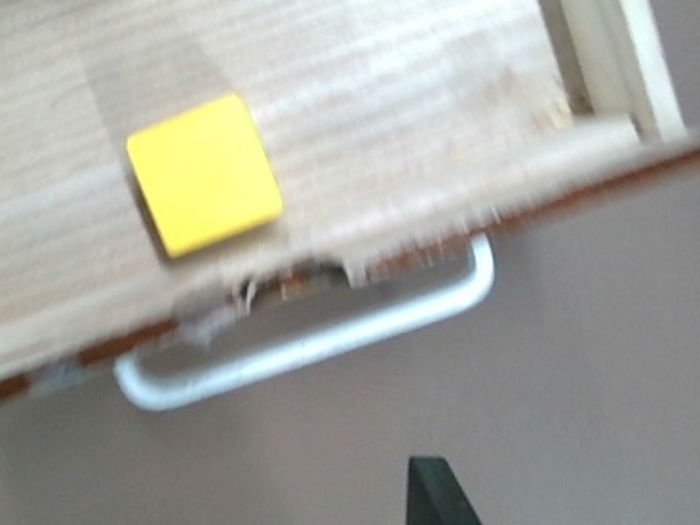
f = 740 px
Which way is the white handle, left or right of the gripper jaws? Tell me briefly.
My answer: left.

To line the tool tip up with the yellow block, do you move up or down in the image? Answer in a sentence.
Shift up.

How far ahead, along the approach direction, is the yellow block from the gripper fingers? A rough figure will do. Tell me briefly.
Estimated 13 centimeters.

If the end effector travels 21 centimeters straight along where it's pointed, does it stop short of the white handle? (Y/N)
N

